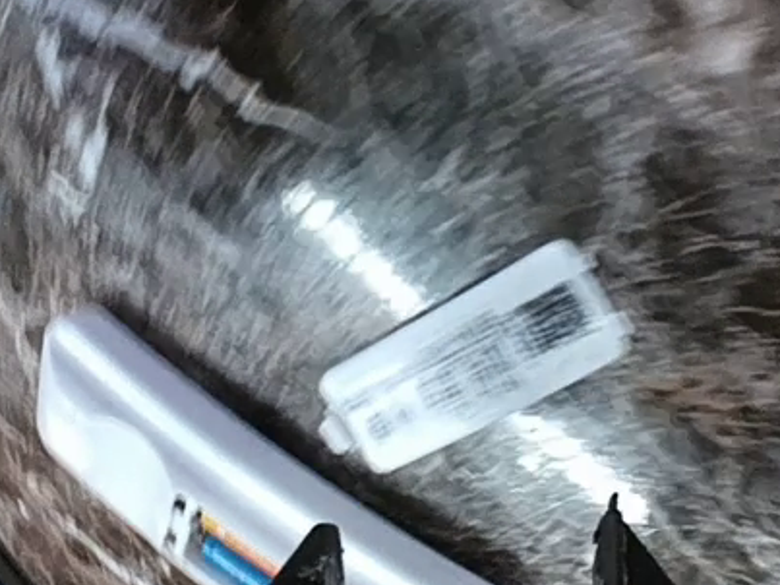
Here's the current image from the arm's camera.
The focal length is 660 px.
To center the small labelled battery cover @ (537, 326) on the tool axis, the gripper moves 1.2 centimeters to the right and 1.8 centimeters up.
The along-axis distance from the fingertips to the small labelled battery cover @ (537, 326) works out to 3.6 centimeters.
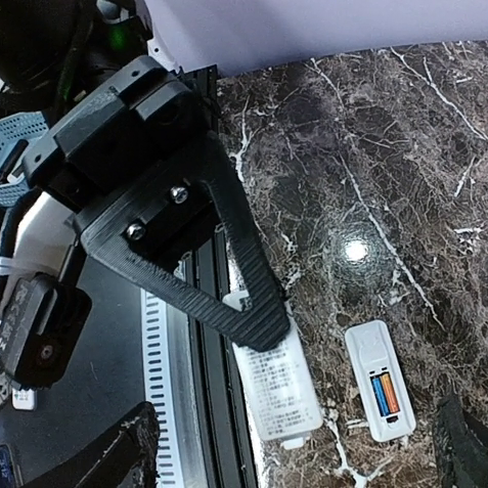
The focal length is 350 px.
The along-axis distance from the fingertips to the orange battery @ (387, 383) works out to 18.5 centimeters.
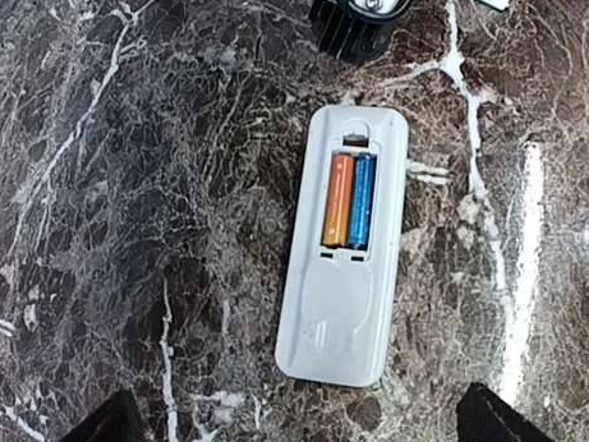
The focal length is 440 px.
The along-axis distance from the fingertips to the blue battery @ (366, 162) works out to 12.5 centimeters.
